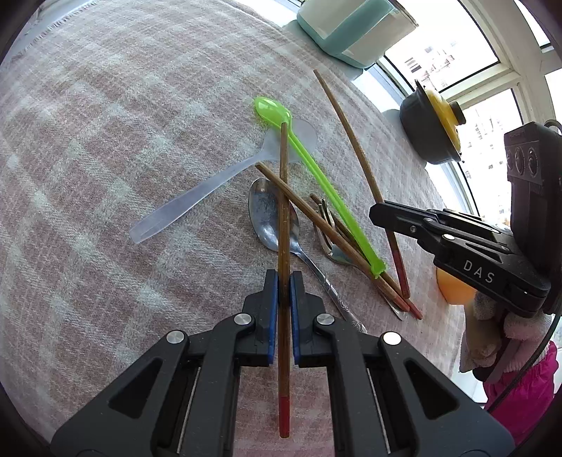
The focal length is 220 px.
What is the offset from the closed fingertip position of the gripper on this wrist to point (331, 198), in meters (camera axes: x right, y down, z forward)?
(0.036, -0.052, 0.025)

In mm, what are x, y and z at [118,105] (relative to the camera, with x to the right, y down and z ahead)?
(-112, -80, 100)

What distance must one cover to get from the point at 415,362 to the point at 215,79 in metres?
0.211

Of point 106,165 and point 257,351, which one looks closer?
point 257,351

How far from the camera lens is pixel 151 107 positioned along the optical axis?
0.114m

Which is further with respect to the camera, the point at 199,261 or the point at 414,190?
the point at 414,190

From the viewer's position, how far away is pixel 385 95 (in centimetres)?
33.0

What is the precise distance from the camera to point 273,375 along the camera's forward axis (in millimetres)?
118

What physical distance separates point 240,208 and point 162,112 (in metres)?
0.088

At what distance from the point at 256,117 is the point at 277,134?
2.1 cm

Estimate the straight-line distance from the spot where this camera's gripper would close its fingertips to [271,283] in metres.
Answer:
0.028

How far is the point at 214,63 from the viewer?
14.6 cm

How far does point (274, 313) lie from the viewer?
83 millimetres

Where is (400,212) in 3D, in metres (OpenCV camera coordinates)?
(0.086, -0.007, 0.140)

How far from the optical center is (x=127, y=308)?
0.282 ft

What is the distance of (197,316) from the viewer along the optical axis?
10.5 centimetres

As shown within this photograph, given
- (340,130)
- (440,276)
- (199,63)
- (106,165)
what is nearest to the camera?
(106,165)

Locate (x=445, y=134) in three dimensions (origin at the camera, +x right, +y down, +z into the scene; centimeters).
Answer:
(26.9, -14.4, 26.0)

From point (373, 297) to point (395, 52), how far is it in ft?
1.794

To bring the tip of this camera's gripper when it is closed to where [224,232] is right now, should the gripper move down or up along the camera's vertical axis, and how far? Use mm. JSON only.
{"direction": "up", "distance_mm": 29}

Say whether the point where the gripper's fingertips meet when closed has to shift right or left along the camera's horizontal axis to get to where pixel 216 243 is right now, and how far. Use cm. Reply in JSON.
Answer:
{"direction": "left", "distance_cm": 3.8}

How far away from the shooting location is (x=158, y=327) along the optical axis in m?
0.092

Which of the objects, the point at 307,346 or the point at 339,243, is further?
the point at 339,243

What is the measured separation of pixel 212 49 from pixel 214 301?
0.212 metres

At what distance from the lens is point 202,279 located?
112 mm

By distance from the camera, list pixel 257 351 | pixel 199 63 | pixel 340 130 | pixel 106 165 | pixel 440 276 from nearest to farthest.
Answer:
pixel 257 351, pixel 106 165, pixel 199 63, pixel 340 130, pixel 440 276

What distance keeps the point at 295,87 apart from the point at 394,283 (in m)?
0.224
